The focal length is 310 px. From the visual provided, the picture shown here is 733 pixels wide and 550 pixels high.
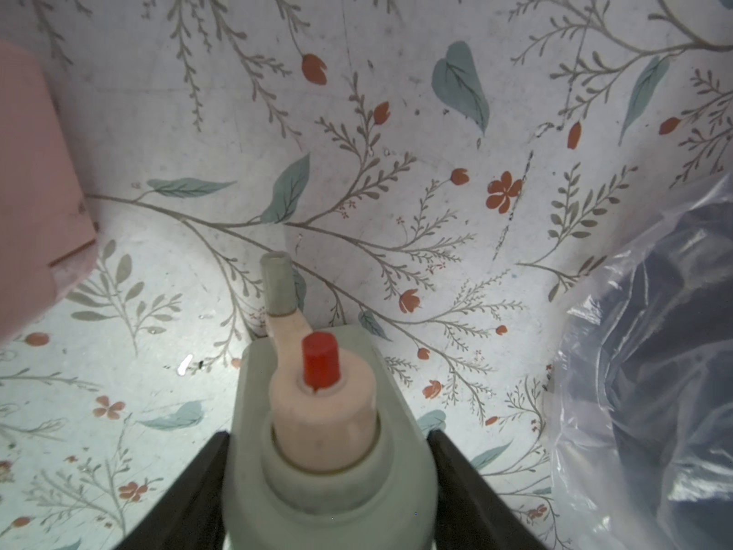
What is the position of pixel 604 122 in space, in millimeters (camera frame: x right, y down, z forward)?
(101, -62, 142)

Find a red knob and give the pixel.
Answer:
(320, 364)

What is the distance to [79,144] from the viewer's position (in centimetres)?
9.2

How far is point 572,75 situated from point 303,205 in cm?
11.9

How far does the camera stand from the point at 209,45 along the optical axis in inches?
3.70

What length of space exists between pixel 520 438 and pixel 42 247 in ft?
0.800

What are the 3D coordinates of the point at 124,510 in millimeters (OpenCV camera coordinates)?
(-122, 112, 145)

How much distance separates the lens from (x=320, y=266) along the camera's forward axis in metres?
0.131

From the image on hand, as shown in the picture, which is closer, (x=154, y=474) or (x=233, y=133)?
(x=233, y=133)

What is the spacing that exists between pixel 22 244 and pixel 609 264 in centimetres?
21.4

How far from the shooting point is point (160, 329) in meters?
0.120

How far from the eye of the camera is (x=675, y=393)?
0.122 m

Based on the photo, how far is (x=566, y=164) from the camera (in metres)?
0.145

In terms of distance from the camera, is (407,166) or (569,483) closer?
(407,166)

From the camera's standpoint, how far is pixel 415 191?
0.130 metres

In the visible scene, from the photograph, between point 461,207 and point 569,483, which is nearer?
point 461,207

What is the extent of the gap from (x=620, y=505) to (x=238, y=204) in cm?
19.6

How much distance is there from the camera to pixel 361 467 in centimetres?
6.6
